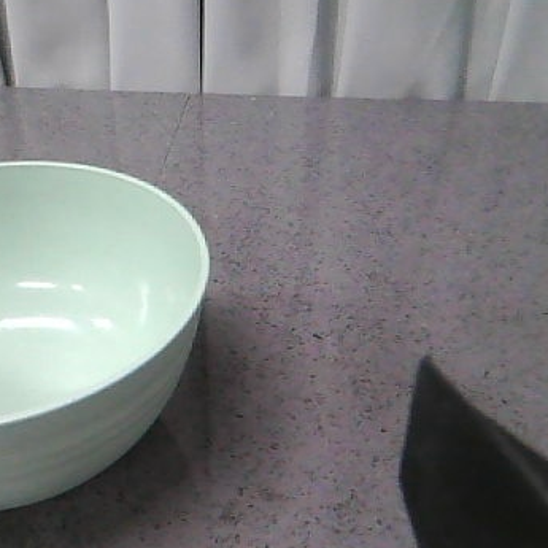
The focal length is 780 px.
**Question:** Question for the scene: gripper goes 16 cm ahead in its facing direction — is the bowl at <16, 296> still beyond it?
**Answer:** Yep

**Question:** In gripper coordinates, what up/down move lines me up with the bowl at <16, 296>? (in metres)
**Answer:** down by 0.112

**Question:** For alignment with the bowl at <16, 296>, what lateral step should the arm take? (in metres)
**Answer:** left by 0.086

